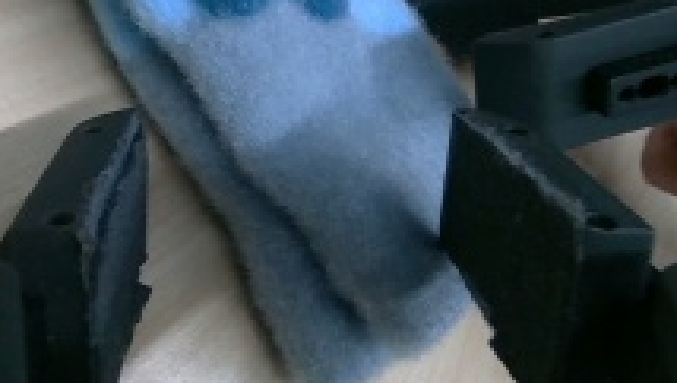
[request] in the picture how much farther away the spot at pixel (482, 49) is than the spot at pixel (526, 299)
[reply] about 42 mm
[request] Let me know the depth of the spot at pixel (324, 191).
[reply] about 115 mm
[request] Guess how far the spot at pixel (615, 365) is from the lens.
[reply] about 77 mm
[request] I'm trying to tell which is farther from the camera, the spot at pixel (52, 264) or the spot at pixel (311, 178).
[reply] the spot at pixel (311, 178)
